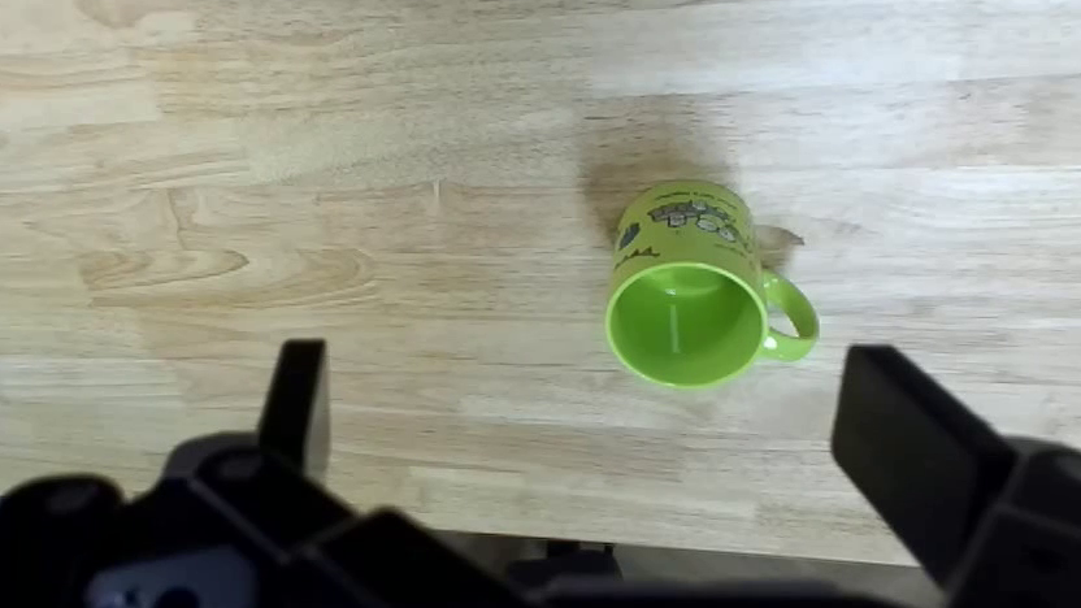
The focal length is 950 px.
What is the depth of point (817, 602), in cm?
9.5
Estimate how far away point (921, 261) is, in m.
0.57
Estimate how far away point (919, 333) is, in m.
0.59
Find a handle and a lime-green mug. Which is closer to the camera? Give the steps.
Handle: pixel (789, 347), depth ≈ 53.2 cm
Lime-green mug: pixel (697, 292), depth ≈ 59.9 cm
Comparison: 53.2 < 59.9
Answer: handle
